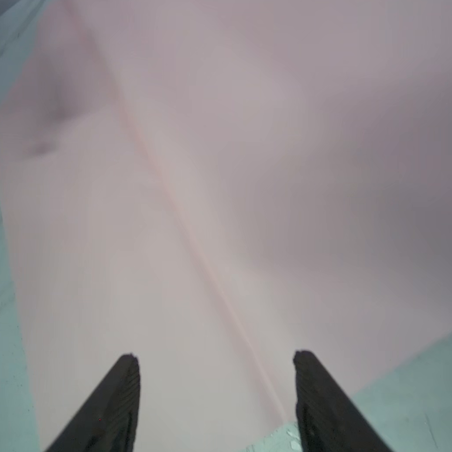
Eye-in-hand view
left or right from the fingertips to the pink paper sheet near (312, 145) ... Right
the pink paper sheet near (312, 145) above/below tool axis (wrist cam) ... Up: 2.8 centimetres
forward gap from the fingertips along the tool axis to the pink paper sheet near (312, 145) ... 13.3 centimetres
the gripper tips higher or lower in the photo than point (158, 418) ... Higher
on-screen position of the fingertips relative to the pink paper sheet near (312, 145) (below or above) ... Below
